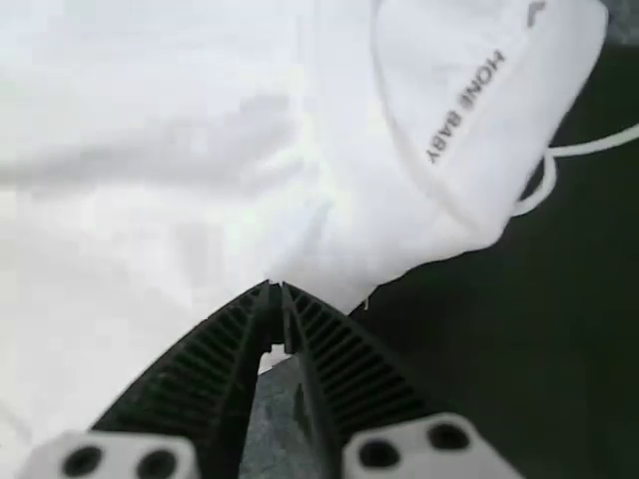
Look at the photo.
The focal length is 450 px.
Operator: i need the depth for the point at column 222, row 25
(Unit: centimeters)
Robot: 12 cm or so.
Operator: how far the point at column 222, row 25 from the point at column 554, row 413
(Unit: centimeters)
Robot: Approximately 16 cm.
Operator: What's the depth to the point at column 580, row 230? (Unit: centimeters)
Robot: It's about 13 cm away.
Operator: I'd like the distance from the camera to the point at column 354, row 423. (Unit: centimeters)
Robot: Depth: 8 cm.
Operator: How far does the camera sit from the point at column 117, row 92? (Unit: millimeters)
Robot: The camera is 126 mm from the point at column 117, row 92.
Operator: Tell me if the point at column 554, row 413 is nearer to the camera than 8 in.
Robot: Yes
